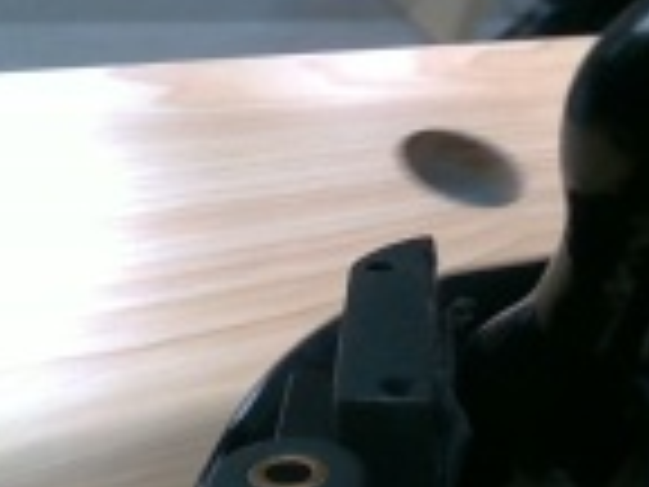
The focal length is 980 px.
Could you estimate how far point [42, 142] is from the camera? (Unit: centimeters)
Approximately 32.7 cm.
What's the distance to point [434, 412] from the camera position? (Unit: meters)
Approximately 0.078 m.
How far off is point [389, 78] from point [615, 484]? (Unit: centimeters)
My estimate is 33.8 cm.
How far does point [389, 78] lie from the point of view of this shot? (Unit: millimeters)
Looks like 416 mm.
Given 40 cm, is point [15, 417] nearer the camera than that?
yes
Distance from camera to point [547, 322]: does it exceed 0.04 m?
yes
